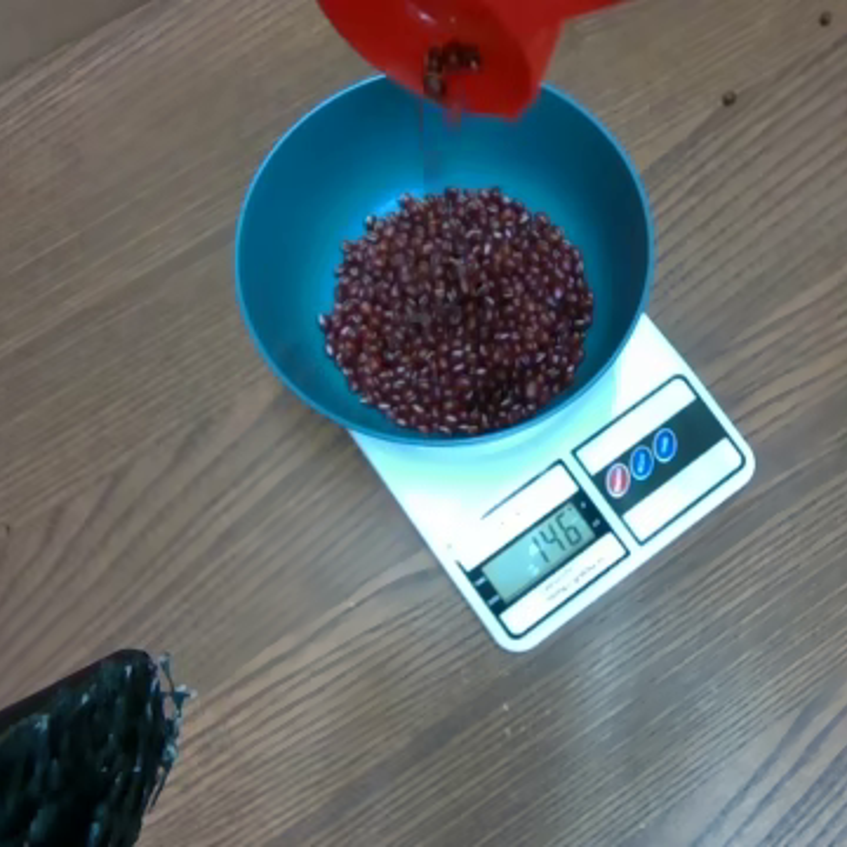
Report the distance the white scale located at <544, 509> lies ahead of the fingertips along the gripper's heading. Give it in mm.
About 234 millimetres.

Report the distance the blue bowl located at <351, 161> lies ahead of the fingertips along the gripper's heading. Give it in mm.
About 292 millimetres.

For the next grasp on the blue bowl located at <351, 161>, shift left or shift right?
Left.

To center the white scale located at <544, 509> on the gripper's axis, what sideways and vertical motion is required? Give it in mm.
Right by 3 millimetres / down by 120 millimetres.

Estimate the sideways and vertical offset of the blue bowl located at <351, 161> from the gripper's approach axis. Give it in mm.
Left by 85 millimetres / up by 28 millimetres.

